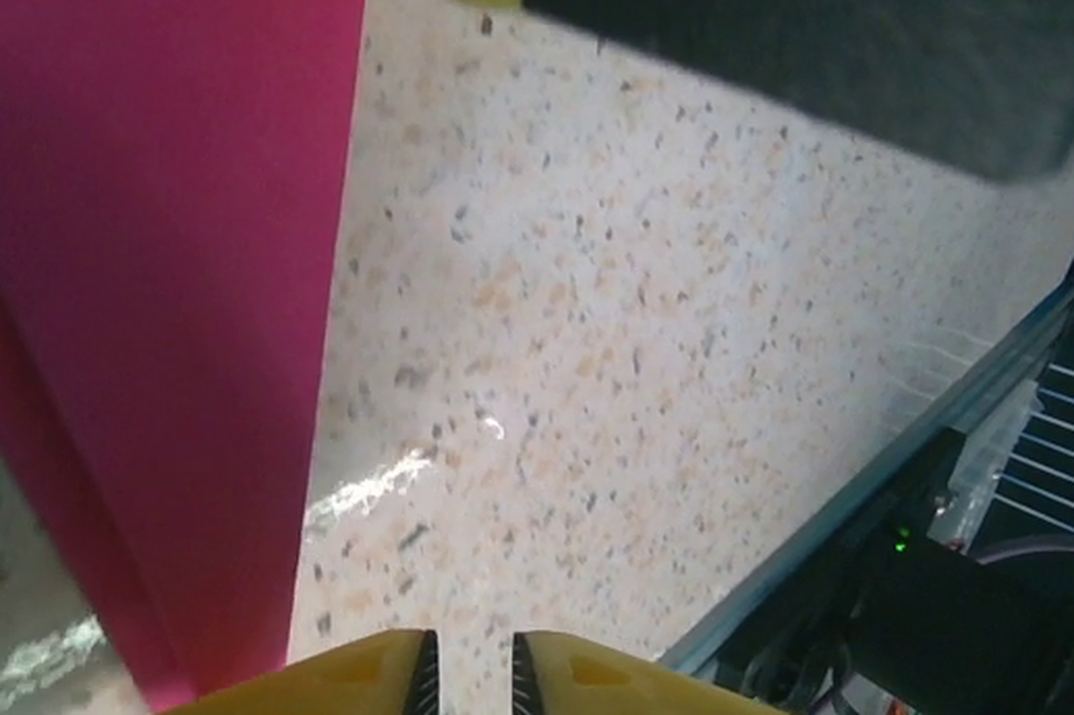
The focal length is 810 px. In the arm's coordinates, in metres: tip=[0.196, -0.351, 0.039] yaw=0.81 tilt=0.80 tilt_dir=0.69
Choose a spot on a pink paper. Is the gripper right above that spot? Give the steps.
Pink paper: pixel (121, 56)
Spot straight below the gripper: (329, 546)
Offset right in the image: about -0.015 m
Offset up in the image: about 0.066 m
Image right, in the arm's axes = (cos(yaw), sin(yaw)) = (cos(0.81), sin(0.81)) = (0.689, 0.724)
Image up, in the arm's axes = (-sin(yaw), cos(yaw)) = (-0.724, 0.689)
Move = offset right * image right + offset up * image up = -0.015 * (0.689, 0.724) + 0.066 * (-0.724, 0.689) = (-0.058, 0.035) m
Goal = tip + move = (0.196, -0.351) + (-0.058, 0.035) = (0.138, -0.316) m
Length of the move = sqrt((-0.058)^2 + 0.035^2) = 0.068 m
Lined up (within 0.02 m)? 0.068 >= 0.02, so no
